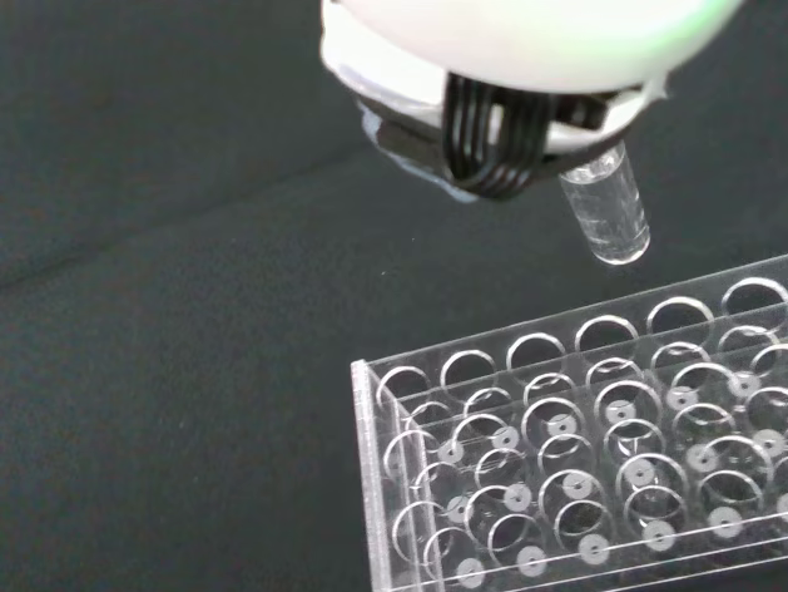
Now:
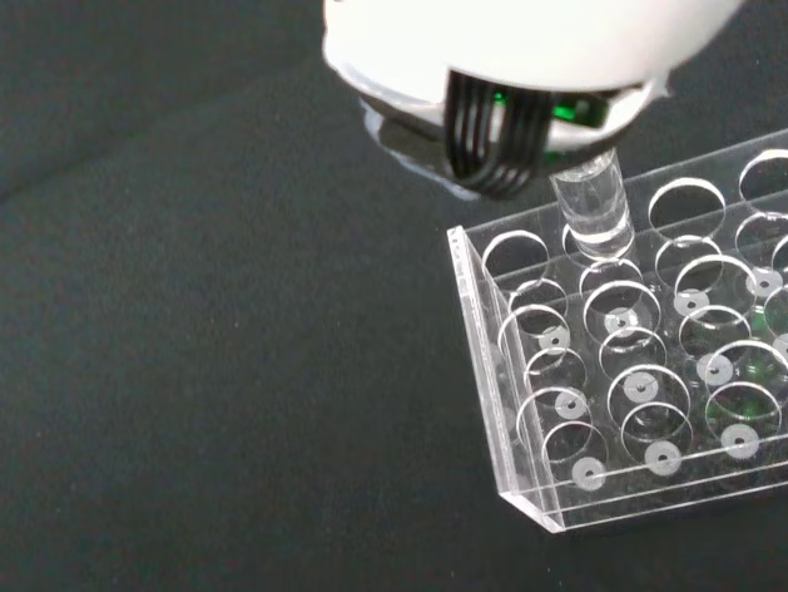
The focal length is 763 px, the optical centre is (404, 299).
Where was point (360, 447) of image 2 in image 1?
[280, 540]
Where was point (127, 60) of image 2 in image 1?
[106, 179]
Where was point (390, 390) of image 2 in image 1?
[310, 490]
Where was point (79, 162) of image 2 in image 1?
[55, 268]
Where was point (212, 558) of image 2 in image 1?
out of view
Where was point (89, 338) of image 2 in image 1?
[49, 429]
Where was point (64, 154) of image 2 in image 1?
[42, 260]
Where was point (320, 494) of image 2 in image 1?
[241, 583]
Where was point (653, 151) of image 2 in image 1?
[541, 293]
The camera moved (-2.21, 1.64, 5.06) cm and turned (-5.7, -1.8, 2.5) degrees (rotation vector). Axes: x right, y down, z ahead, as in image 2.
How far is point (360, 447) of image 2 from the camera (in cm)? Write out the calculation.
Same point in image 1: (280, 540)
Lens distortion: small
Without the rotation = (280, 540) rotated by (5.7, 1.8, -2.5) degrees = (316, 462)
Parallax in x = 316 − 360 = -44 px
Pixels from centre = 316 − 404 = -88 px
Depth = (focal length × move right − pixels from centre × move ahead) ÷ parallax = (763 × (-2.21) − (-88) × 5.06) ÷ (-44) = (-1686.23 − (-445.28)) ÷ (-44) = -1240.95 ÷ (-44) = 28.2 cm
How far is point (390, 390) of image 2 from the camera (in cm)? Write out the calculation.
Same point in image 1: (310, 490)
Lens distortion: small
Without the rotation = (310, 490) rotated by (5.7, 1.8, -2.5) degrees = (342, 414)
Parallax in x = 342 − 390 = -48 px
Pixels from centre = 342 − 404 = -62 px
Depth = (focal length × move right − pixels from centre × move ahead) ÷ parallax = (763 × (-2.21) − (-62) × 5.06) ÷ (-48) = (-1686.23 − (-313.72)) ÷ (-48) = -1372.51 ÷ (-48) = 28.6 cm
